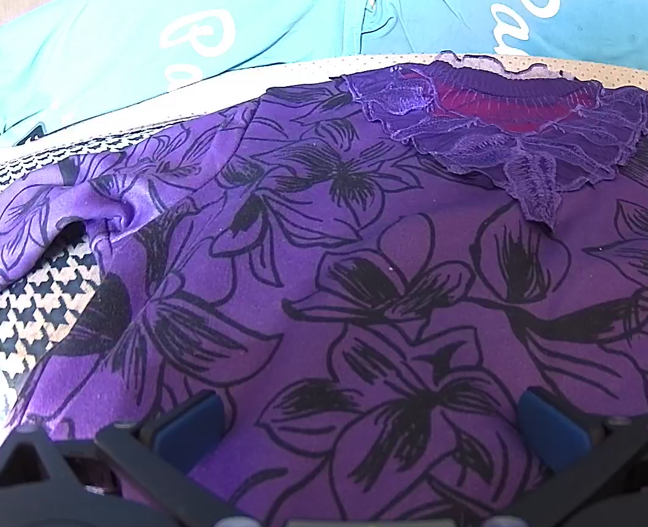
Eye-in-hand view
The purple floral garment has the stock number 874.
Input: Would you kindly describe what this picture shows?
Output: A purple garment with a black floral print and a lace collar is laid out flat, with turquoise fabric bearing white lettering behind it and a gripper's two blue-padded fingers at the bottom edge.
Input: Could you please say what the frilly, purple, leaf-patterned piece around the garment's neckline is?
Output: A lace collar
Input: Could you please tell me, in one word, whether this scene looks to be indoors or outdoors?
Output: Indoors
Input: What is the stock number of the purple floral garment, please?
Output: 874
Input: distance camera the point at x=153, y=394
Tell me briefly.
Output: Roughly 14.9 cm.
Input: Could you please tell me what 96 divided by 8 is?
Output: 96 divided by 8 is 12.
